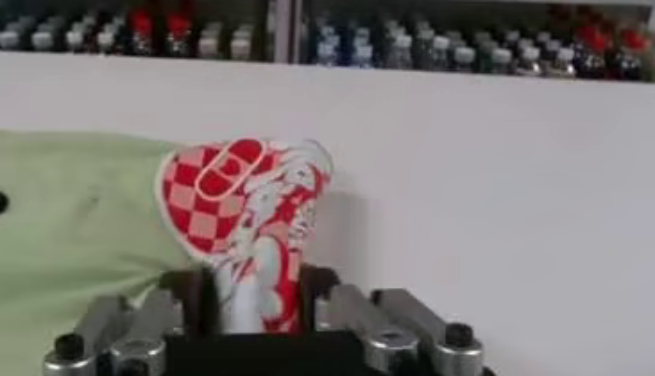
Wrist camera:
The estimated depth of the spot at (x=561, y=17) from the camera is 149 cm.
As for the spot at (x=498, y=174) and the spot at (x=496, y=24), the farther away is the spot at (x=496, y=24).
For the spot at (x=505, y=240) versus the spot at (x=419, y=61), the deeper object is the spot at (x=419, y=61).
Taking depth into account, the spot at (x=496, y=24) and the spot at (x=591, y=31) are 22 cm apart.
